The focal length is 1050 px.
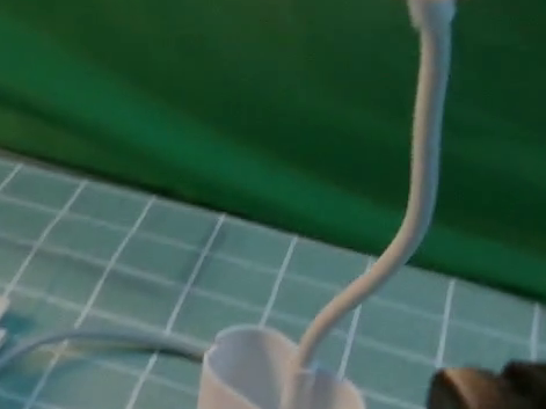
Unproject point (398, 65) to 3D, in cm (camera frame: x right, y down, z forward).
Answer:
(6.7, -7.7, 59.4)

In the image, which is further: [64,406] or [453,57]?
[453,57]

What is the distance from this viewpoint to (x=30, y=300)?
56.2cm

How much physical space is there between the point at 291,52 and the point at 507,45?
0.11 meters

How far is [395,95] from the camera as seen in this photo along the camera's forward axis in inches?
23.74

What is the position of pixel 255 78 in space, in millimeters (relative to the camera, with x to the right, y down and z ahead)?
(-10, -74, 621)

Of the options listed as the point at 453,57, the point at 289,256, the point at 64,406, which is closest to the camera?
the point at 64,406

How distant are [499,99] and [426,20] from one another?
0.29 metres

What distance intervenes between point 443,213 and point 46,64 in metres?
0.26

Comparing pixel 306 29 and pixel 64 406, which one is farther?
pixel 306 29

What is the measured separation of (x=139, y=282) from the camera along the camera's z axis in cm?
58.9

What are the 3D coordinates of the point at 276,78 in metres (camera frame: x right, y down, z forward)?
(0.002, -0.074, 0.618)

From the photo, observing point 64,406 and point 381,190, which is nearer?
point 64,406

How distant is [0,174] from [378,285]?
1.088 ft

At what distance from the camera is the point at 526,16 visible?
0.56m

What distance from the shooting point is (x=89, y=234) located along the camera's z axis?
2.021ft

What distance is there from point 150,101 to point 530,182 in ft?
0.73

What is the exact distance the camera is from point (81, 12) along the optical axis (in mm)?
631

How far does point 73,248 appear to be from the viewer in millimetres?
604

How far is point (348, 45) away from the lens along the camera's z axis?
596 mm

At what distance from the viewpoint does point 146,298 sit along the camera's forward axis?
1.900 feet

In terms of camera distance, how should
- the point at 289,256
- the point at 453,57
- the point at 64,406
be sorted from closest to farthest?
the point at 64,406 → the point at 453,57 → the point at 289,256

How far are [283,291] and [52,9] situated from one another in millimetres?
223
